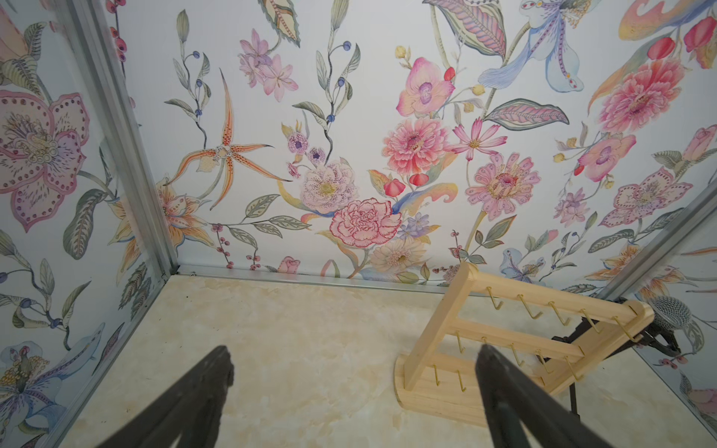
how far left or right do the fingers have to go to be in line with the brass peg at [616, 319]
In millimeters, please. Number only. Count right as positive.
319
Would the brass peg at [616, 319] remain out ahead of the end effector after it moves 100 mm forward? Answer yes or no.
yes
